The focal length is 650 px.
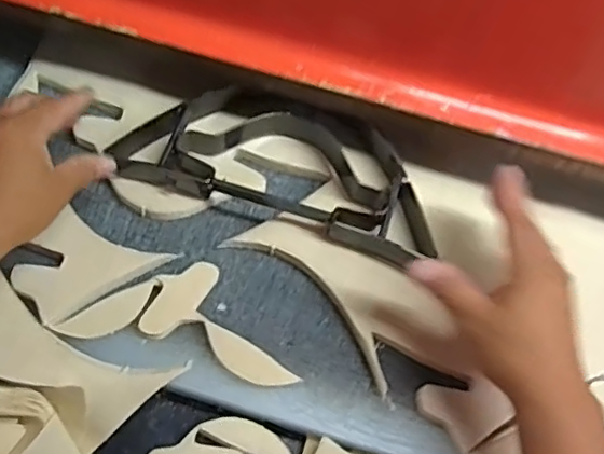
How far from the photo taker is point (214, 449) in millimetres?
474

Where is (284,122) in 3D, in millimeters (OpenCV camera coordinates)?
(-16, -84, 545)

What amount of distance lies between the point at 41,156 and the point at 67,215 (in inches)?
3.43

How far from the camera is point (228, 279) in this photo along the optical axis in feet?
1.670

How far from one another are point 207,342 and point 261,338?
0.043 meters

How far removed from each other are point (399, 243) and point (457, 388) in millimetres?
120

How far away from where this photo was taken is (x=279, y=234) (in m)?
0.517

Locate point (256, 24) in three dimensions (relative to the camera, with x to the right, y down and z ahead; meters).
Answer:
(-0.037, -0.152, 0.514)

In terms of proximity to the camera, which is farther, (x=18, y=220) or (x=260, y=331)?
(x=260, y=331)

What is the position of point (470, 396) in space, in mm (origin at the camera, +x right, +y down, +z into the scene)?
(126, 128, 492)

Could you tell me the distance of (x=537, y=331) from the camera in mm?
408

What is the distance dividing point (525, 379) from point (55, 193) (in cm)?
32.3

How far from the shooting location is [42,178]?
42.0 cm

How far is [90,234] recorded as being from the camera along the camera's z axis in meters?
0.490

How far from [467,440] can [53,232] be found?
1.149 ft

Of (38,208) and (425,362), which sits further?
(425,362)

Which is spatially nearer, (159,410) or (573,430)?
(573,430)

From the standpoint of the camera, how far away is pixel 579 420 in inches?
15.07

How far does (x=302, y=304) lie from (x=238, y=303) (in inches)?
1.98

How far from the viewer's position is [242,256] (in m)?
0.519

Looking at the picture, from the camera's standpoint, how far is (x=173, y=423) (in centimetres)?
49.1
